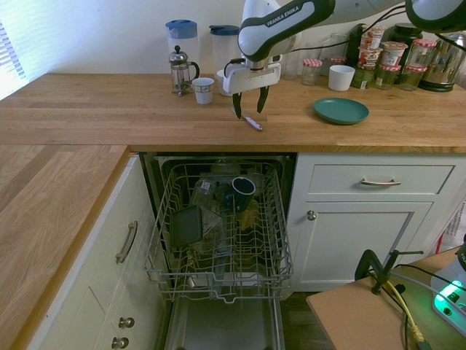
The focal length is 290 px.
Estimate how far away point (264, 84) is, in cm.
92.2
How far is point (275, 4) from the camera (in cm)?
74.1
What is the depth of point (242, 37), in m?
0.696
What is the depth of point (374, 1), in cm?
53.3
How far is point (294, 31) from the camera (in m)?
0.617
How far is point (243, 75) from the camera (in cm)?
86.2
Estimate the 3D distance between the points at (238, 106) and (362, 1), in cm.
45.7
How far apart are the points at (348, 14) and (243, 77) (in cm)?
35.7
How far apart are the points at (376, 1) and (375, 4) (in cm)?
1.7
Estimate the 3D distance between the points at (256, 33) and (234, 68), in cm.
17.5
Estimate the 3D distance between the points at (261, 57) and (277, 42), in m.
0.054
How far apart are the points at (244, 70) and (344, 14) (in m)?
0.337
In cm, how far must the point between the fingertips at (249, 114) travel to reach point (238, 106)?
7.3
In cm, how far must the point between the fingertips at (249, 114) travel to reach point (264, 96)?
7.6
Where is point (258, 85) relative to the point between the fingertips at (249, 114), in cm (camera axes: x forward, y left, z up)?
-7.5, -2.3, 7.3
